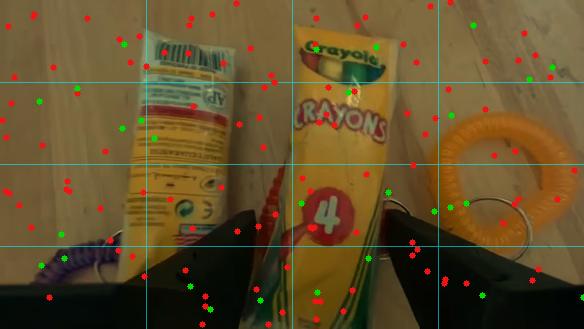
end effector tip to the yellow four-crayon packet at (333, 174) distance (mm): 35
